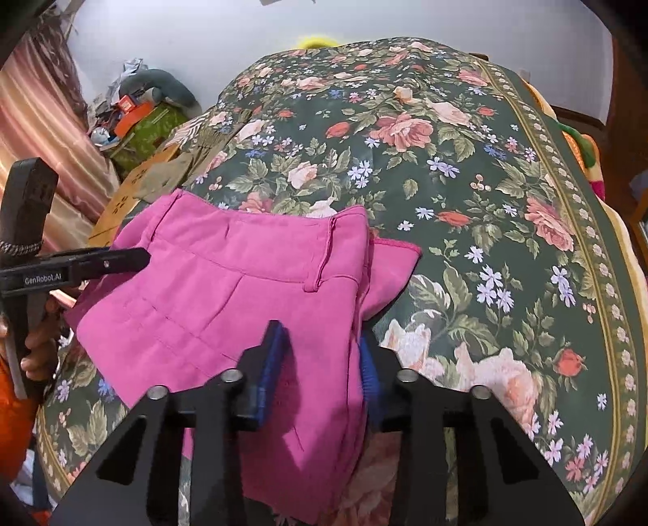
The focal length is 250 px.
The distance from the camera to the wooden board located at (x=122, y=194) is 26in.
The pink pants located at (x=227, y=300) appears at a camera distance of 5in.
The distance between the lens and the surface at (x=478, y=277) is 5in.
Measured in 3D, the distance from the wooden board located at (x=122, y=194) to the surface at (x=167, y=290) is 32in.
The estimated depth of the surface at (x=276, y=102) from the camera is 12in.
